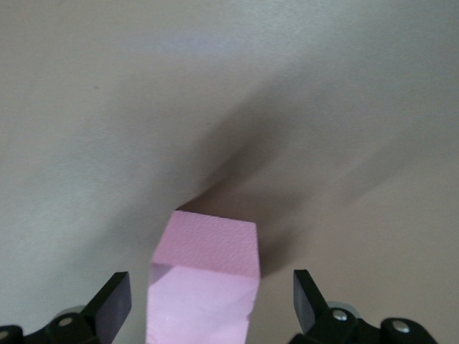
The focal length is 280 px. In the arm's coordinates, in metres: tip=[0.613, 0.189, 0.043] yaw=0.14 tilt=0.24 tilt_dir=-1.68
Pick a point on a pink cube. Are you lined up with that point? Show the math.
Pink cube: at (208, 265)
Going straight down, the gripper lands at: (213, 274)
Error right in the image ≈ -0.001 m
Error up in the image ≈ 0.012 m
Image right, in the arm's axes = (cos(yaw), sin(yaw)) = (cos(0.14), sin(0.14)) = (0.990, 0.140)
Image up, in the arm's axes = (-sin(yaw), cos(yaw)) = (-0.140, 0.990)
Move = error right * image right + error up * image up = -0.001 * (0.990, 0.140) + 0.012 * (-0.140, 0.990) = (-0.003, 0.012) m
New position = tip + move = (0.613, 0.189) + (-0.003, 0.012) = (0.610, 0.201) m
Distance to move = sqrt((-0.003)^2 + 0.012^2) = 0.012 m
Lined up (within 0.02 m)? 0.012 < 0.02, so yes
